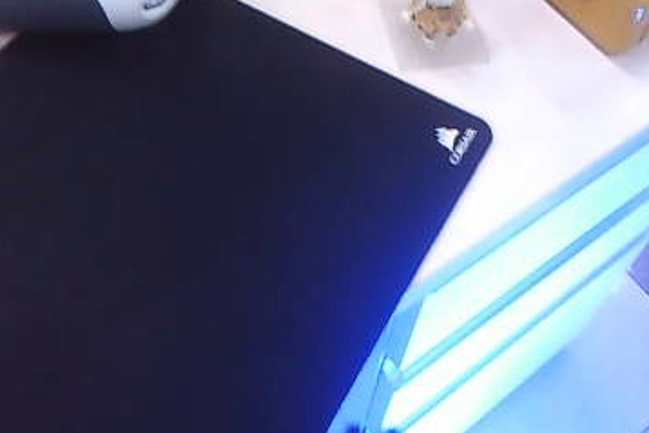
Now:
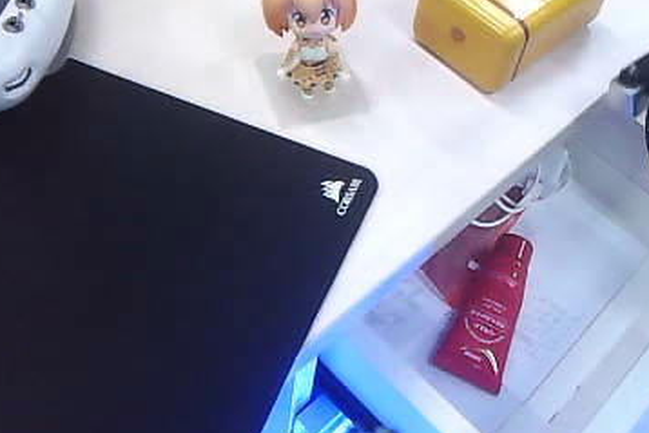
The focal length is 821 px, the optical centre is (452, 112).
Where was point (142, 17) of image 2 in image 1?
out of view
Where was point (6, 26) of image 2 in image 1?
out of view
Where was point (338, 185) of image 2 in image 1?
[452, 133]
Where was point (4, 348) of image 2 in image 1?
[129, 257]
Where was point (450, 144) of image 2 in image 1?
[568, 103]
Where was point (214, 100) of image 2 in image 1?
[337, 37]
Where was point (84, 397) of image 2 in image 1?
[199, 312]
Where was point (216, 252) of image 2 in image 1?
[331, 187]
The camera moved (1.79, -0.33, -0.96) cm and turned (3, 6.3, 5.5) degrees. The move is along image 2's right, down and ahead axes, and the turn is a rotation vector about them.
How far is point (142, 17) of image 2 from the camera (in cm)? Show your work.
Same point in image 1: out of view, so can't triangulate
Depth ≈ 56.6 cm
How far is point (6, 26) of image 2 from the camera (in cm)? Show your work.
Same point in image 1: out of view, so can't triangulate
Depth ≈ 45.8 cm
